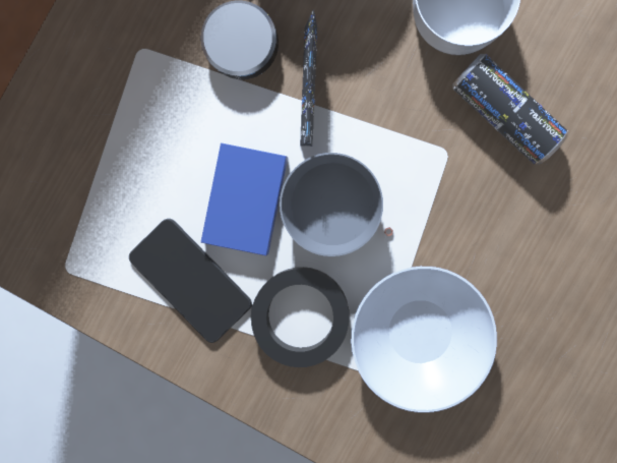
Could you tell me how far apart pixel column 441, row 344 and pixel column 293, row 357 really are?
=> ~17.3 cm
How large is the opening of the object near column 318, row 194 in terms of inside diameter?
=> ~11.0 cm
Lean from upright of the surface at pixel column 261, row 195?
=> ~90 degrees
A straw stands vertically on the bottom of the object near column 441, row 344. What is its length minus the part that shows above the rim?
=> ~4.2 cm
